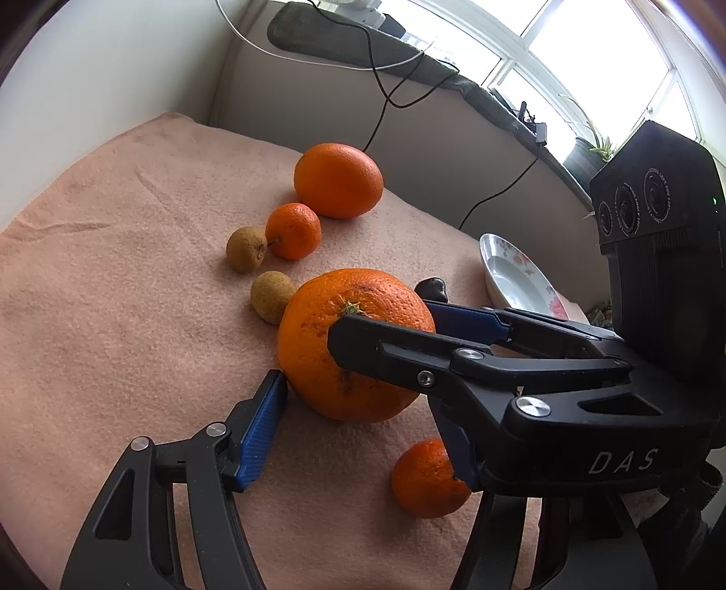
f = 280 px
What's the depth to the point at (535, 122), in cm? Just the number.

42.6

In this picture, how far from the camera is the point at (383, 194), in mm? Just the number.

305

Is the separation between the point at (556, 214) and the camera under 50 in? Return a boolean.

True

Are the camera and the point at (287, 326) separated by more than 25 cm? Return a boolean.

False

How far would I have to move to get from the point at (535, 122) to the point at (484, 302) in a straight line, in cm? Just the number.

50.2

